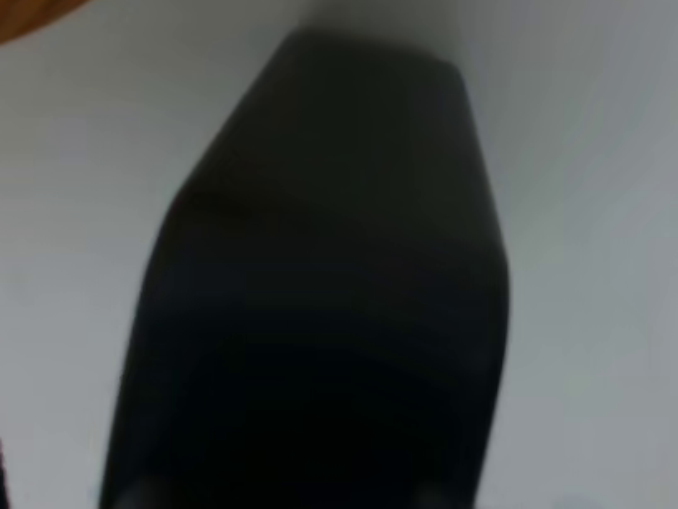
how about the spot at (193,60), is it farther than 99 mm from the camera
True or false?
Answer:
true
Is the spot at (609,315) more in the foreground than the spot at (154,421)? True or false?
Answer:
false
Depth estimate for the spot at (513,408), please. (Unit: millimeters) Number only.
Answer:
223
